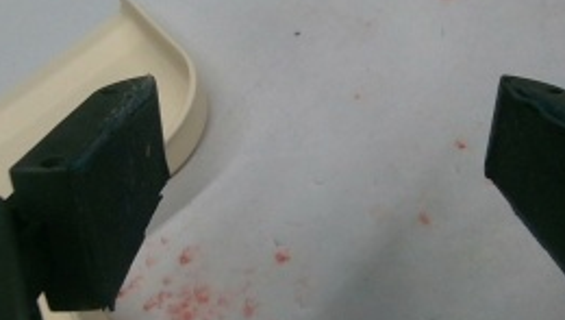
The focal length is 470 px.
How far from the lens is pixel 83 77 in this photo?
0.214 metres

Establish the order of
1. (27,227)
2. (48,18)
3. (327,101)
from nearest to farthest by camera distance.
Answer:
(27,227) → (327,101) → (48,18)

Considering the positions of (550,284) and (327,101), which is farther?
(327,101)

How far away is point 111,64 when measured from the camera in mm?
214

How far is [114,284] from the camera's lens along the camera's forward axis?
84 millimetres

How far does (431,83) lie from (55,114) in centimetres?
15.6

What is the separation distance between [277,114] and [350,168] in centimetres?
3.8

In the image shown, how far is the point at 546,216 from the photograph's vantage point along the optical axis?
0.087m

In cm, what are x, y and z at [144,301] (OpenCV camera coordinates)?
(-4.4, 4.5, 15.4)

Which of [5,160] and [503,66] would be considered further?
[5,160]

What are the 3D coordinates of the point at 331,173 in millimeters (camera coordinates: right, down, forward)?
(17, 4, 161)

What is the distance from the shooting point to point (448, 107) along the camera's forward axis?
163 mm

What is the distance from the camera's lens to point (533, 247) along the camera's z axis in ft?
0.436

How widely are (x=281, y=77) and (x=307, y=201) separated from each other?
2.23 inches

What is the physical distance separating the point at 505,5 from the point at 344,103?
0.250 feet

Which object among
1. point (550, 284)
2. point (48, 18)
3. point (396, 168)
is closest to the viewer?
point (550, 284)

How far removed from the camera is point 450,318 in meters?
0.129

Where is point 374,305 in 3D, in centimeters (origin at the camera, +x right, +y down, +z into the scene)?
(2.7, 4.2, 13.6)

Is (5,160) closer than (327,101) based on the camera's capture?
No

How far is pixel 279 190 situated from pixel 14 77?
153mm

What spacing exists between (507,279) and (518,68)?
77 millimetres

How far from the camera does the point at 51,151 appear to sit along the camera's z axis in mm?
76

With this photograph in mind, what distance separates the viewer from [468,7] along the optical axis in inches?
7.22
